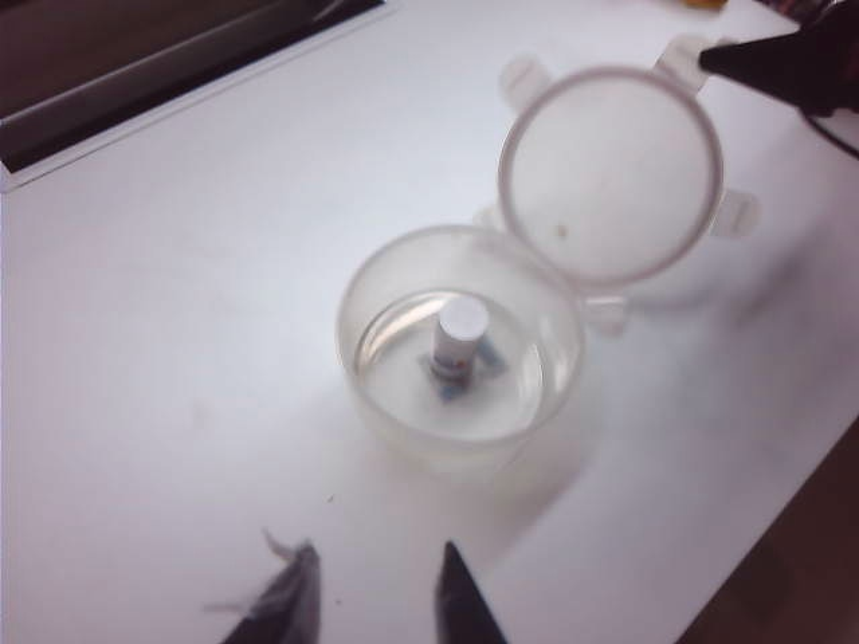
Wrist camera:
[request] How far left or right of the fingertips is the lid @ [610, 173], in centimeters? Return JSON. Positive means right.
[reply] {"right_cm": 12.0}
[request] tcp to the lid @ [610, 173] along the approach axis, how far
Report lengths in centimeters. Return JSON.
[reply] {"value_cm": 34.6}
